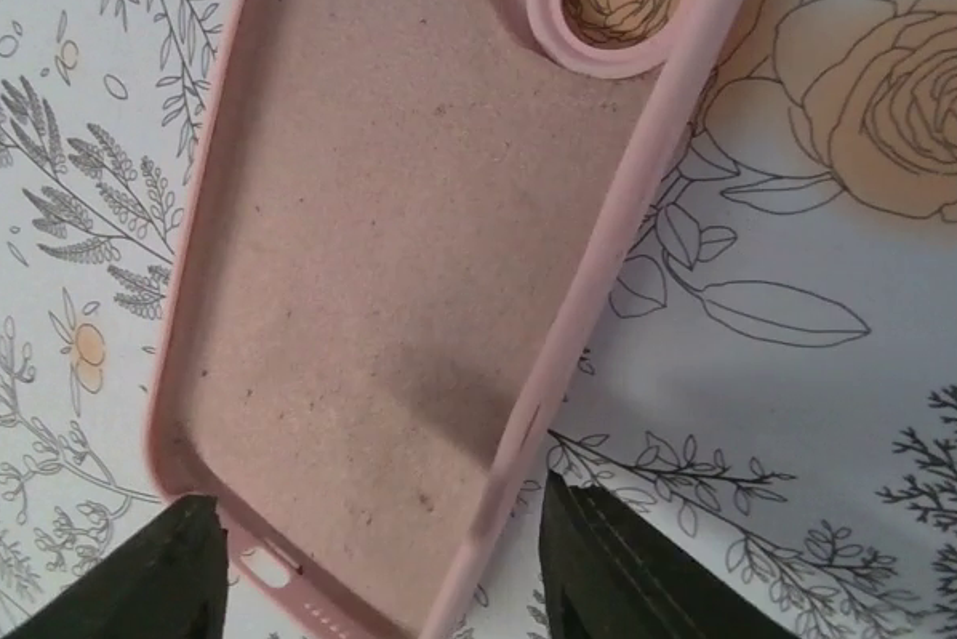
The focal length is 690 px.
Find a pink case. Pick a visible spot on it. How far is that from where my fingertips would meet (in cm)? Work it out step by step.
Where the fingertips would meet: pixel (396, 531), depth ≈ 9.5 cm
Pink case: pixel (423, 191), depth ≈ 11.6 cm
Forward = object depth − fingertip depth = 11.6 − 9.5 = 2.1 cm
Right of the fingertips ≈ 0.5 cm
Down from the fingertips ≈ -5.0 cm
Straight-line distance = √(forward² + right² + down²) = √(2.1² + 0.5² + (-5.0)²) = 5.4 cm
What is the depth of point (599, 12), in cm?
9.8
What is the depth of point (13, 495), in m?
0.20
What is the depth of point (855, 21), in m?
0.09
